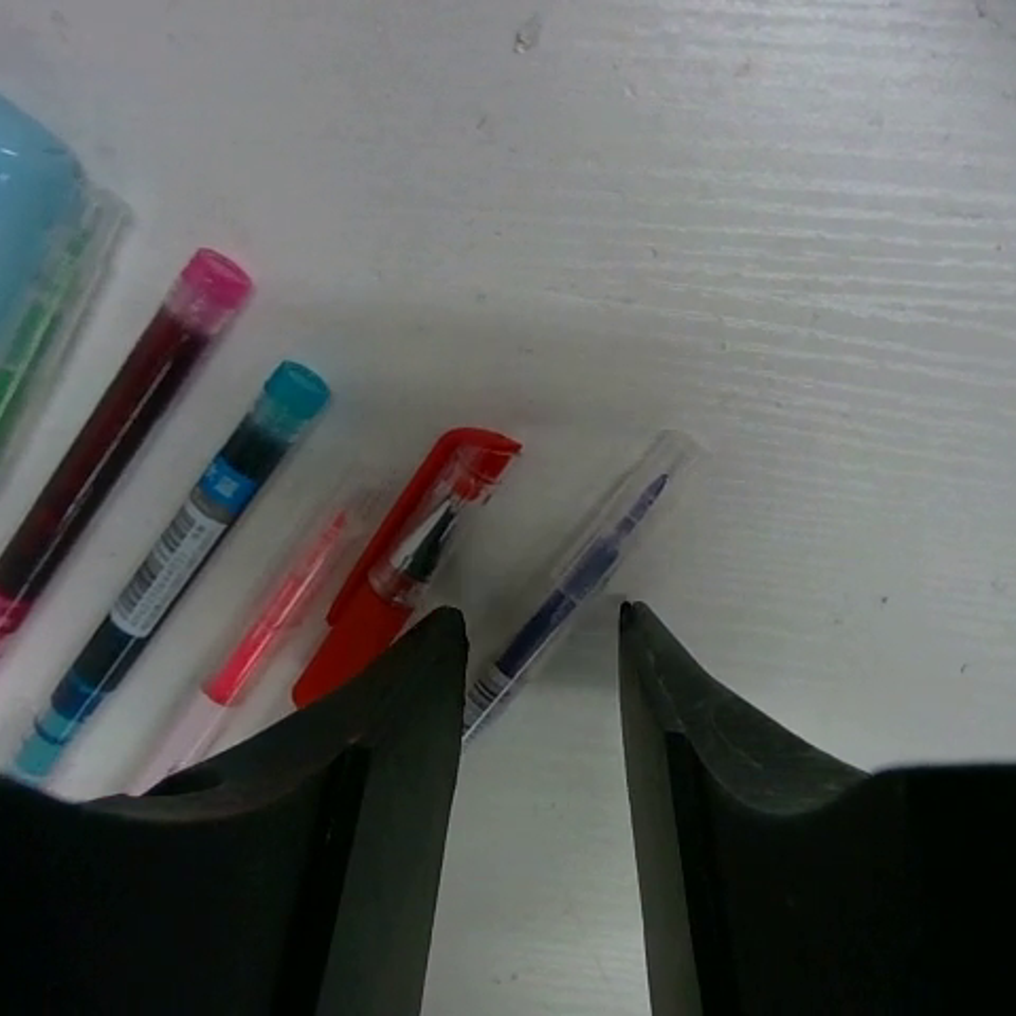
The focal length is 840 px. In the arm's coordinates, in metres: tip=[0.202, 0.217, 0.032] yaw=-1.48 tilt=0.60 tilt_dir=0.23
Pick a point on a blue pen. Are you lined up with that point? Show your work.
Blue pen: at (297, 392)
Where the gripper would land, going straight down: (543, 619)
Error right in the picture ≈ -0.038 m
Error up in the picture ≈ 0.042 m
Picture right, in the arm's axes = (cos(yaw), sin(yaw)) = (cos(-1.48), sin(-1.48)) = (0.091, -0.996)
Picture up, in the arm's axes = (-sin(yaw), cos(yaw)) = (0.996, 0.091)
Move = error right · picture right + error up · picture up = -0.038 · (0.091, -0.996) + 0.042 · (0.996, 0.091) = (0.038, 0.042) m
New position = tip + move = (0.202, 0.217) + (0.038, 0.042) = (0.240, 0.259) m
Length of the move = √(0.038² + 0.042²) = 0.057 m
Lined up (within 0.02 m)? 0.057 ≥ 0.02, so no
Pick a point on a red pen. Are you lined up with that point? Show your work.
Red pen: at (466, 464)
Where the gripper would land, going straight down: (543, 619)
Error right in the picture ≈ -0.011 m
Error up in the picture ≈ 0.030 m
Picture right, in the arm's axes = (cos(yaw), sin(yaw)) = (cos(-1.48), sin(-1.48)) = (0.091, -0.996)
Picture up, in the arm's axes = (-sin(yaw), cos(yaw)) = (0.996, 0.091)
Move = error right · picture right + error up · picture up = -0.011 · (0.091, -0.996) + 0.030 · (0.996, 0.091) = (0.029, 0.014) m
New position = tip + move = (0.202, 0.217) + (0.029, 0.014) = (0.231, 0.231) m
Length of the move = √(0.029² + 0.014²) = 0.032 m
Lined up (within 0.02 m)? 0.032 ≥ 0.02, so no
